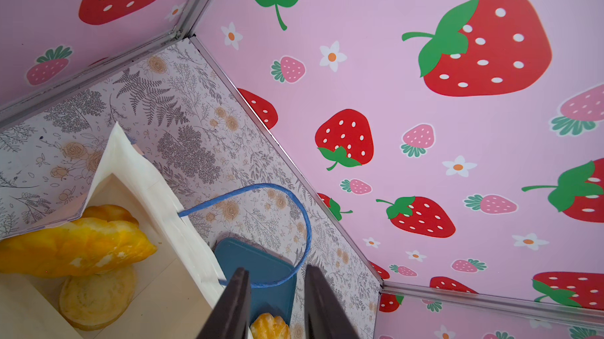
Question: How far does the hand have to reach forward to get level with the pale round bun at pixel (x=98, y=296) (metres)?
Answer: approx. 0.125 metres

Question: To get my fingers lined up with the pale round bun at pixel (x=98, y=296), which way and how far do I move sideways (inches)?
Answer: 9.9 inches left

